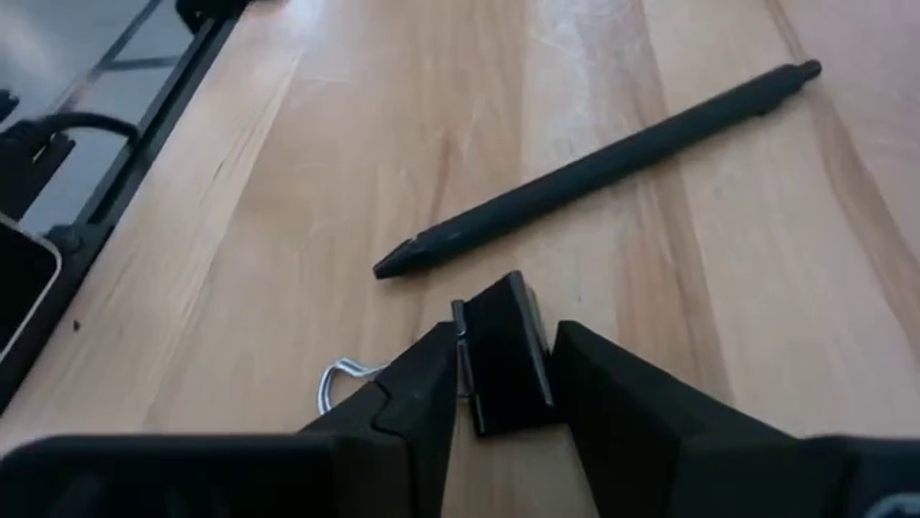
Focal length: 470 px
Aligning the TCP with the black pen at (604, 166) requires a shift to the right.
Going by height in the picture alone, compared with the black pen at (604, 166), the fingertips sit lower.
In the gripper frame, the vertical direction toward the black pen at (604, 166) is up.
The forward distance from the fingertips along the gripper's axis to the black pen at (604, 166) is 14 millimetres.
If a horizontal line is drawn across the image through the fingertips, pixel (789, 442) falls below it.
